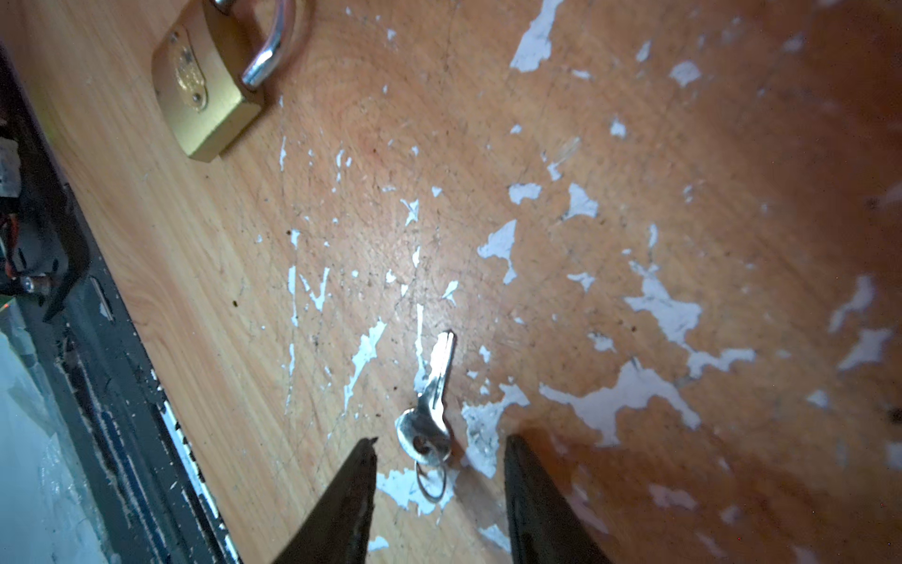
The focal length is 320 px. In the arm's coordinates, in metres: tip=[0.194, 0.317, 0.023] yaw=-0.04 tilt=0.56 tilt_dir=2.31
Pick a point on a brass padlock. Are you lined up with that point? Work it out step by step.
Brass padlock: at (205, 93)
Where the gripper would land: (450, 432)
Error right in the picture ≈ -0.095 m
Error up in the picture ≈ 0.111 m
Picture right, in the arm's axes = (cos(yaw), sin(yaw)) = (cos(-0.04), sin(-0.04)) = (0.999, -0.040)
Picture up, in the arm's axes = (-sin(yaw), cos(yaw)) = (0.040, 0.999)
Move = error right × picture right + error up × picture up = -0.095 × (0.999, -0.040) + 0.111 × (0.040, 0.999) = (-0.090, 0.115) m
Goal = tip + move = (0.194, 0.317) + (-0.090, 0.115) = (0.104, 0.432) m
Distance to move = √((-0.090)² + 0.115²) = 0.146 m
Lined up (within 0.02 m)? 0.146 ≥ 0.02, so no
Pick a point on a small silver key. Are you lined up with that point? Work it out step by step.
Small silver key: at (435, 390)
Where the gripper would land: (450, 432)
Error right in the picture ≈ -0.005 m
Error up in the picture ≈ 0.012 m
Picture right, in the arm's axes = (cos(yaw), sin(yaw)) = (cos(-0.04), sin(-0.04)) = (0.999, -0.040)
Picture up, in the arm's axes = (-sin(yaw), cos(yaw)) = (0.040, 0.999)
Move = error right × picture right + error up × picture up = -0.005 × (0.999, -0.040) + 0.012 × (0.040, 0.999) = (-0.005, 0.012) m
Goal = tip + move = (0.194, 0.317) + (-0.005, 0.012) = (0.189, 0.329) m
Distance to move = √((-0.005)² + 0.012²) = 0.013 m
Lined up (within 0.02 m)? 0.013 < 0.02, so yes
